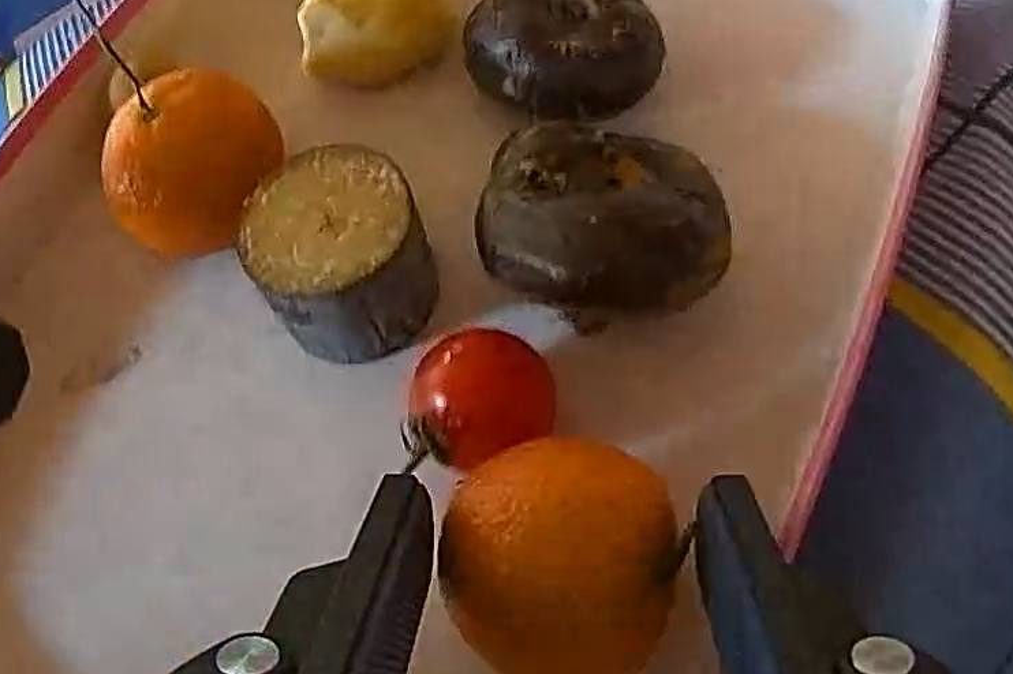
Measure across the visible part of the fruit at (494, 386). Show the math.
True size ~ 2.7 cm
Edges: (405, 426), (547, 363)
Apparent size = sqrt((547 - 405)**2 + (426 - 363)**2) = 155 px
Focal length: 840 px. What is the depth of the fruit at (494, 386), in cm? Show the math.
Distance = focal length * true size / apparent size = 840 * 2.7 / 155 = 14.6 cm
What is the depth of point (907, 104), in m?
0.19
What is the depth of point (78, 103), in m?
0.18
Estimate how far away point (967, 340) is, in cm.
14.8
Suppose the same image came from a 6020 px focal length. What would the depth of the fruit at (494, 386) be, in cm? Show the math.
Distance = focal length * true size / apparent size = 6020 * 2.7 / 155 = 104.9 cm
